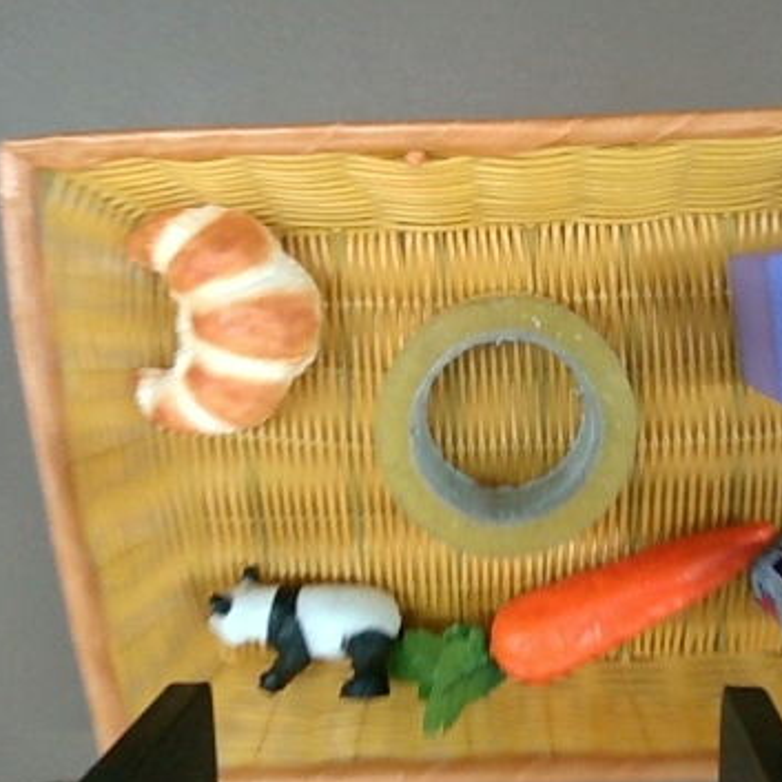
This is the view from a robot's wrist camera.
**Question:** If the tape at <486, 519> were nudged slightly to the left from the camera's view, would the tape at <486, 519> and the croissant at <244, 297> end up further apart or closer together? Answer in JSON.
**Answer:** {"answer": "closer together"}

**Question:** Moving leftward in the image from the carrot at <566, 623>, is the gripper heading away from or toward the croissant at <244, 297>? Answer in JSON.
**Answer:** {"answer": "toward"}

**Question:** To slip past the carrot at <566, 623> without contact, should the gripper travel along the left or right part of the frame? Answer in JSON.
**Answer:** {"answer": "left"}

